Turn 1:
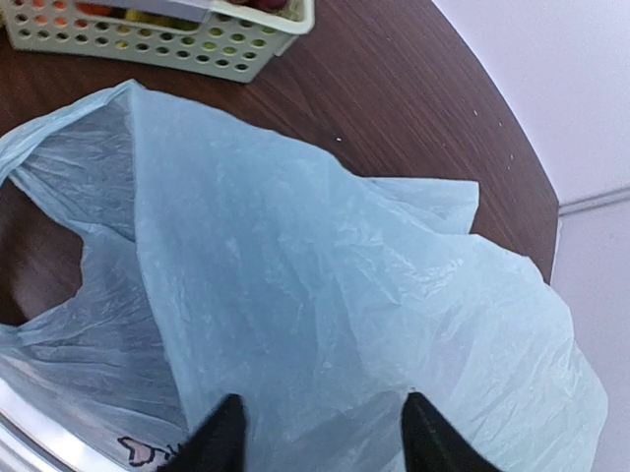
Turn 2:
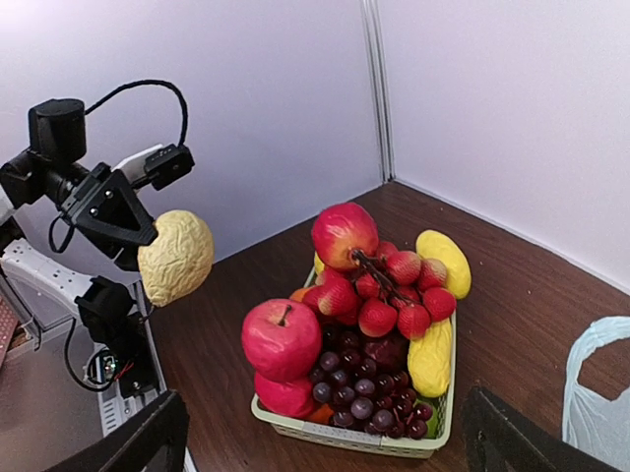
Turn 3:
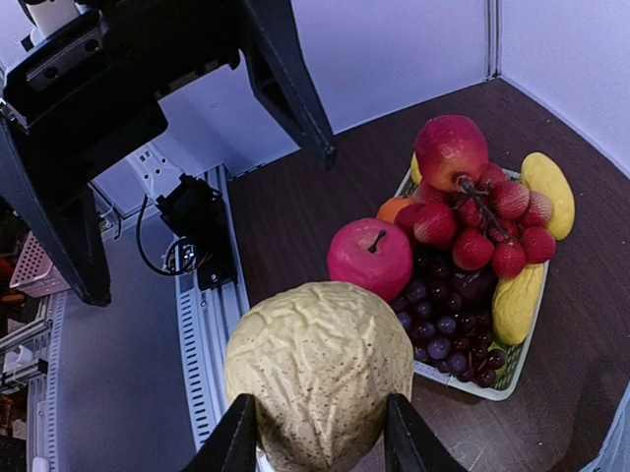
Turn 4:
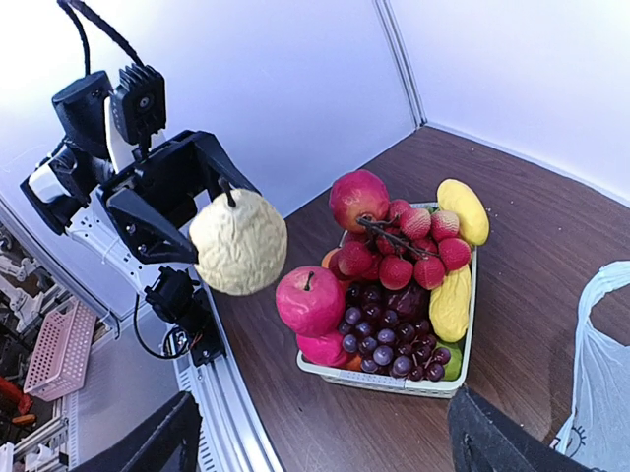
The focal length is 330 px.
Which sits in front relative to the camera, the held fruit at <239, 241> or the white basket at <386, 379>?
held fruit
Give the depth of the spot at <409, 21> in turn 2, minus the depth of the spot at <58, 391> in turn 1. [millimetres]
515
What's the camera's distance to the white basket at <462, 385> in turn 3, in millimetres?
272
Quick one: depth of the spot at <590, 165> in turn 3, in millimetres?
465
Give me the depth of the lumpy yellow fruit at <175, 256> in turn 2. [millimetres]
254
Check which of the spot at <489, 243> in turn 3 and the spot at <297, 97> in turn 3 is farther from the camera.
spot at <489, 243> in turn 3
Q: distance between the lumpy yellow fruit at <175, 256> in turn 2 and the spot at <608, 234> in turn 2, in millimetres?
673
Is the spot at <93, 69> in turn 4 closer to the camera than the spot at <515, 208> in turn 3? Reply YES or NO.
NO
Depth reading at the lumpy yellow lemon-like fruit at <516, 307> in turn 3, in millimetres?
281
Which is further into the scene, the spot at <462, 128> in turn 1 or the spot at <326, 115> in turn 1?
spot at <462, 128> in turn 1
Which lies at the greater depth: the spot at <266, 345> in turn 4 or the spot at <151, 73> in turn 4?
spot at <266, 345> in turn 4
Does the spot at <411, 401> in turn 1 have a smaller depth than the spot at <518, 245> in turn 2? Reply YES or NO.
YES
